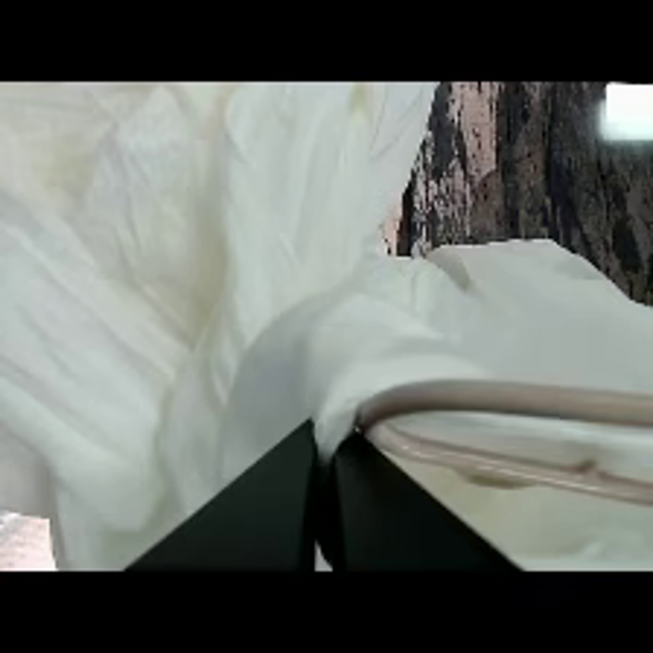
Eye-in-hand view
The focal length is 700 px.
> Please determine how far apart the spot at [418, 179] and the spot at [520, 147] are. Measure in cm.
7.9
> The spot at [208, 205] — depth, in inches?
12.8
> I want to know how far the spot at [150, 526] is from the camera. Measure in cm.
32.3
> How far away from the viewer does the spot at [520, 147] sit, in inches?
18.2
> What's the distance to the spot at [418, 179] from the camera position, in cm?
44.0
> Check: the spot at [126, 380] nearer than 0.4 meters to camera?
yes
